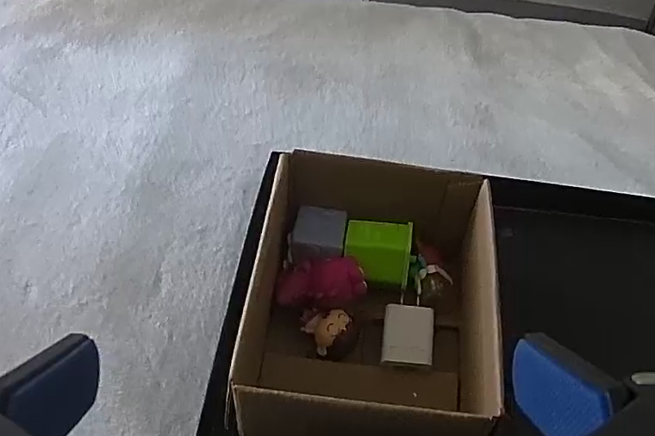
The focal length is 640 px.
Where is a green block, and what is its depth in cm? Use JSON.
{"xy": [381, 247], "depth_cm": 45.1}
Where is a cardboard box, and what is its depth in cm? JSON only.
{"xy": [357, 410], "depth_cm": 32.2}
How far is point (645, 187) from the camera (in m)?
0.605
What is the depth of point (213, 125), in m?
0.648
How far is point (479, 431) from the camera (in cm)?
32.1
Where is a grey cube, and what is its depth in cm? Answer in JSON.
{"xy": [318, 231], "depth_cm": 46.6}
